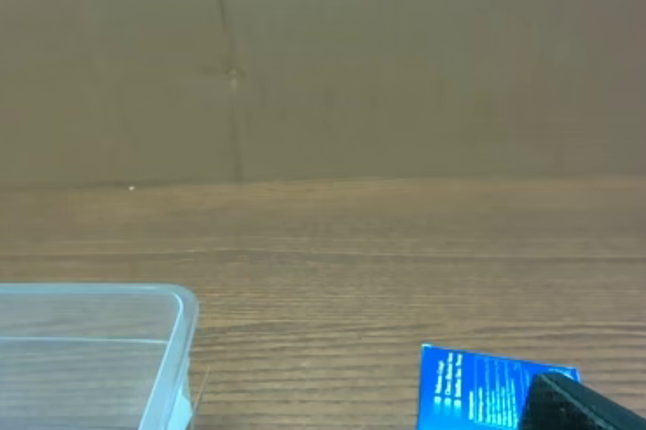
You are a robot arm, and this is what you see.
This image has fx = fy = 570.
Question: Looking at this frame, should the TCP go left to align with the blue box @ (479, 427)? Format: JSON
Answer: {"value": false}

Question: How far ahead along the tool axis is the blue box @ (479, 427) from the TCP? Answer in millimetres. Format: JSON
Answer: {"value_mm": 132}

